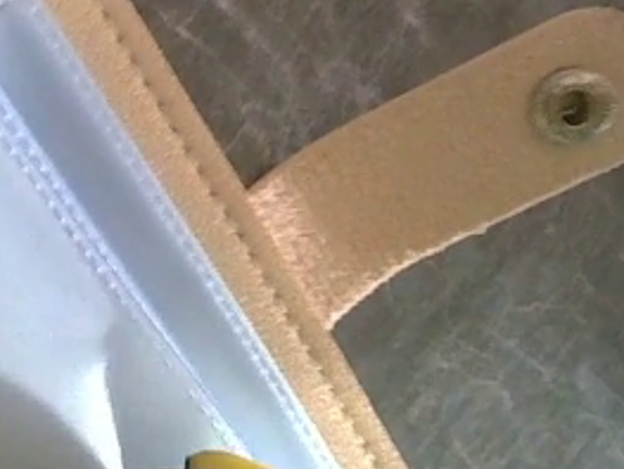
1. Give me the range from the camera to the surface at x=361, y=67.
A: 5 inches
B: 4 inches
A
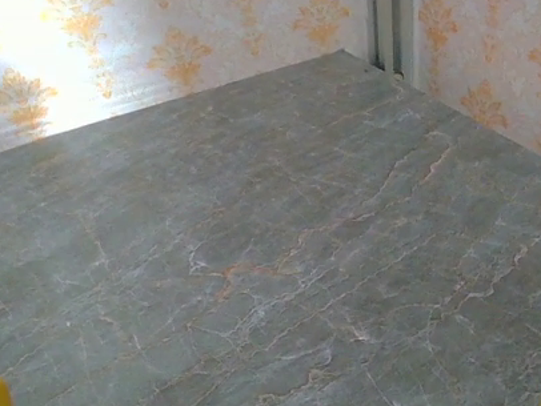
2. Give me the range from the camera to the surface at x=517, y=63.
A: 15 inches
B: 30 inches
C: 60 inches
A
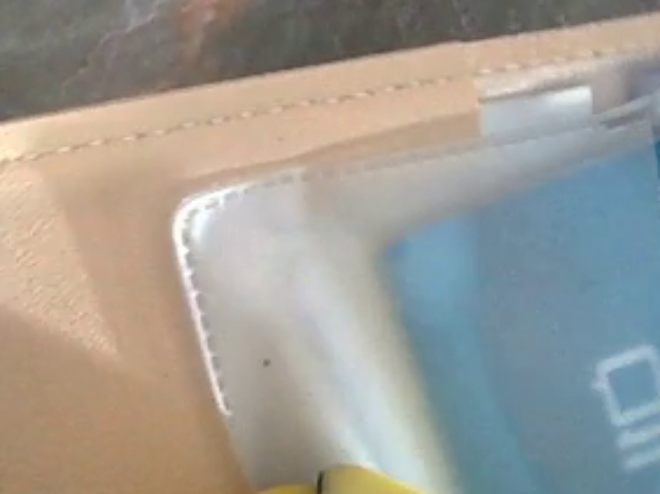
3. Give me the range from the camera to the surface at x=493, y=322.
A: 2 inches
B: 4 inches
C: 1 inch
B
